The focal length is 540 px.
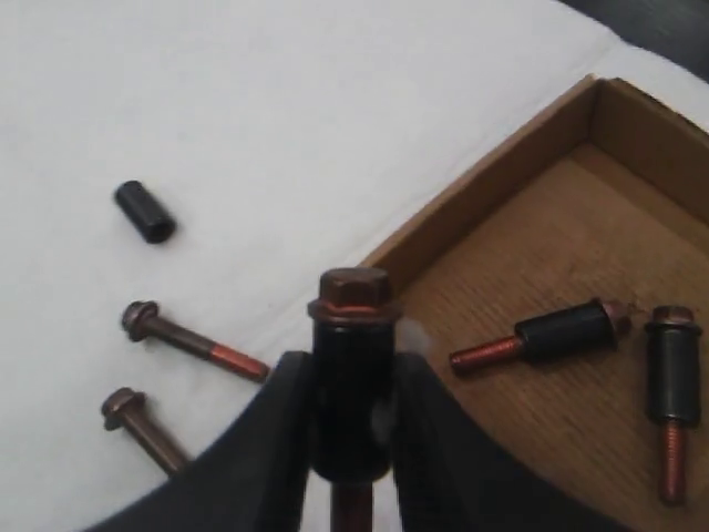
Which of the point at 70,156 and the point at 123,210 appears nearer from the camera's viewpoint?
the point at 123,210

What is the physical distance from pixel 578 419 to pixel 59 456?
0.735 feet

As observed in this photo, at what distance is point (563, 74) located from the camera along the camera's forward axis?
1.010 feet

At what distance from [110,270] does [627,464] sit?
0.254 metres

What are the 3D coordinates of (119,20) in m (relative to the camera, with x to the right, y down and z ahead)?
(-0.165, -0.154, 0.381)

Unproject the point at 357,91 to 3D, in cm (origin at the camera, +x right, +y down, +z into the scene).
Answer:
(0.1, -8.9, 32.3)

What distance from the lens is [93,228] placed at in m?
0.299

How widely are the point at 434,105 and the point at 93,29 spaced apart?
248 millimetres

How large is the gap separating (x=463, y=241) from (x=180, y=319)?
0.471 ft

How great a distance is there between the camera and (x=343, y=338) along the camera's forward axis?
107mm

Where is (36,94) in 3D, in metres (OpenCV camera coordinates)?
(-0.208, -0.096, 0.356)

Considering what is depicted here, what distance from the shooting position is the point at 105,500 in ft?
0.760

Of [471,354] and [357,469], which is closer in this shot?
[357,469]

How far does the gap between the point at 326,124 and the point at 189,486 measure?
263 millimetres

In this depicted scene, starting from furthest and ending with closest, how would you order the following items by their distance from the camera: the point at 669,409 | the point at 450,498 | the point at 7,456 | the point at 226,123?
1. the point at 226,123
2. the point at 7,456
3. the point at 669,409
4. the point at 450,498

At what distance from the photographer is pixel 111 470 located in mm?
237

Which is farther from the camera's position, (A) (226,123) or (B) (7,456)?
(A) (226,123)

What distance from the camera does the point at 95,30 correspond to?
1.245 ft

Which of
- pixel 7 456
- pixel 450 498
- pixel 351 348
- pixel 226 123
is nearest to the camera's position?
pixel 450 498

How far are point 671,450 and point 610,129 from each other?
0.145 m

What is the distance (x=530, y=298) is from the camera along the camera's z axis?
0.806 feet

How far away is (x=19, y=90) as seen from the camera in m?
0.360

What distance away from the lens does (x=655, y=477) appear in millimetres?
206
